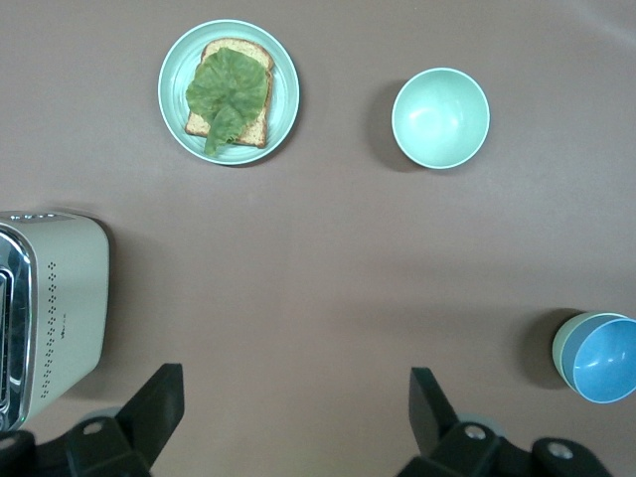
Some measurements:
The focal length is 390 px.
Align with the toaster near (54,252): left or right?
left

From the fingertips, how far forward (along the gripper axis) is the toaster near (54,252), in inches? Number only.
11.2

